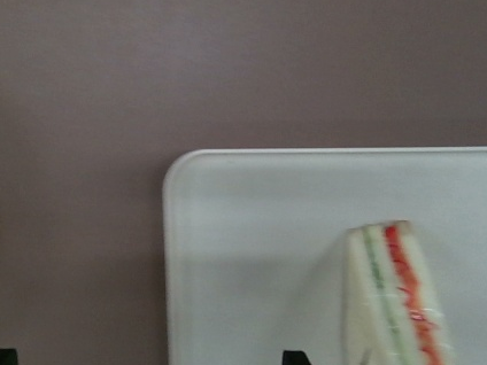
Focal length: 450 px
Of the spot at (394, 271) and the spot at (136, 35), the spot at (136, 35) is lower.
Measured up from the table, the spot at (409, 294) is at 50 millimeters.
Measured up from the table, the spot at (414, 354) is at 81 millimeters.
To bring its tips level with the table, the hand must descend 214 millimeters.
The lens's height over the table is 358 millimeters.
